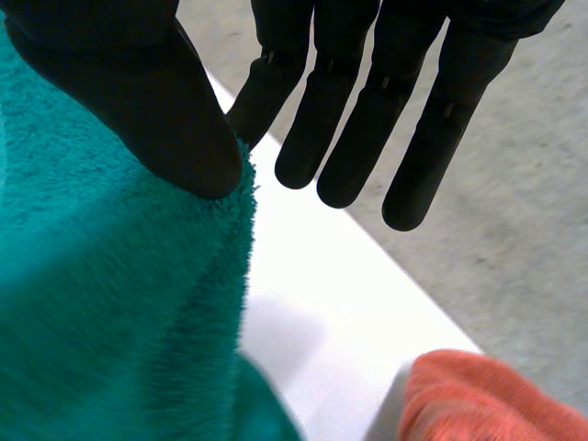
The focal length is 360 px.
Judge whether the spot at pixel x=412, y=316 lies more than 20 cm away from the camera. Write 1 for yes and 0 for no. 1
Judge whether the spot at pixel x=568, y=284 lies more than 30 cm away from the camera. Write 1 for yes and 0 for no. 1
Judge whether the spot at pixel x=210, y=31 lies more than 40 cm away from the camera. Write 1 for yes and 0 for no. 1
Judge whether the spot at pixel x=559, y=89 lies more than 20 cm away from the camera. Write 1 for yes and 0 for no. 1
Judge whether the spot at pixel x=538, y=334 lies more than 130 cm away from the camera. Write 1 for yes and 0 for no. 0
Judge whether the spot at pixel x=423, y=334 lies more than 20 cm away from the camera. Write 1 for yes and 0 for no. 1
